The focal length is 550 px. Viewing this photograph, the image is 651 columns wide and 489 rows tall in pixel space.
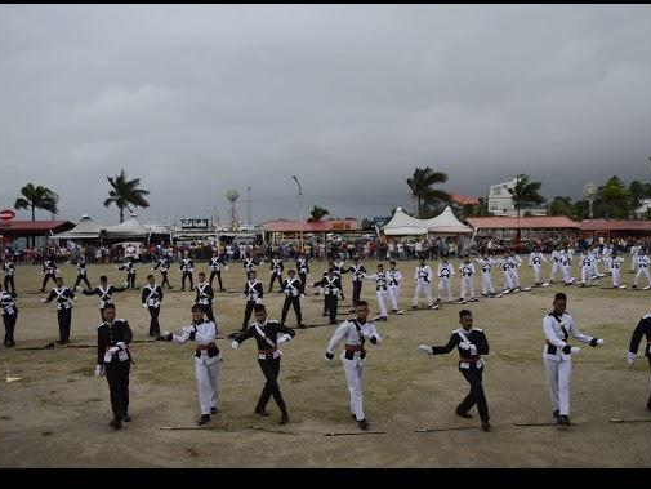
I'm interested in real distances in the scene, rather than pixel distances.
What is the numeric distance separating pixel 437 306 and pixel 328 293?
6023 millimetres

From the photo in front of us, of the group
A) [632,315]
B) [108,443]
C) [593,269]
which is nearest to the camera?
[108,443]

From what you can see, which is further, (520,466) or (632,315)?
(632,315)

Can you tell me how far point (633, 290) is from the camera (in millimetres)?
26596

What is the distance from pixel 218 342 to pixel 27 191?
251ft

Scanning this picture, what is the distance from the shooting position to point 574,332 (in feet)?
32.2

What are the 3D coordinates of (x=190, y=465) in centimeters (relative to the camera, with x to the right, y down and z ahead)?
(-191, 312, 791)

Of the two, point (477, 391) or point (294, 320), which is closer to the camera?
point (477, 391)

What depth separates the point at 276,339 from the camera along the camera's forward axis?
1006cm

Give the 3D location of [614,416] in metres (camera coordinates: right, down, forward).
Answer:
(5.12, 3.04, 9.48)

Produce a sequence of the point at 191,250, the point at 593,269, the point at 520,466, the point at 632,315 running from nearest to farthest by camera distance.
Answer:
the point at 520,466 < the point at 632,315 < the point at 593,269 < the point at 191,250

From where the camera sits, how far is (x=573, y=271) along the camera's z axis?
38.9 metres

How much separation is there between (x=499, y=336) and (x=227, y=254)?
37690 millimetres

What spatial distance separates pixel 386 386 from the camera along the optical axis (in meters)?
11.8

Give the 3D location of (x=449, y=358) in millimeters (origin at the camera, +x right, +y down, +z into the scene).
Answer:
(3254, 2980, 14263)

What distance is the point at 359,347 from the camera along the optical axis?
9800 mm

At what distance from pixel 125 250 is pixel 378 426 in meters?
50.2

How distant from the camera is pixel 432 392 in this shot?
11208mm

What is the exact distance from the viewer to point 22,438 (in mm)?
9276

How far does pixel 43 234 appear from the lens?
6261 centimetres

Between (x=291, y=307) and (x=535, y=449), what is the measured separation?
15.7 metres

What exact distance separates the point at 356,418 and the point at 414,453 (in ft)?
5.15

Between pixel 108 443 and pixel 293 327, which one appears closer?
pixel 108 443
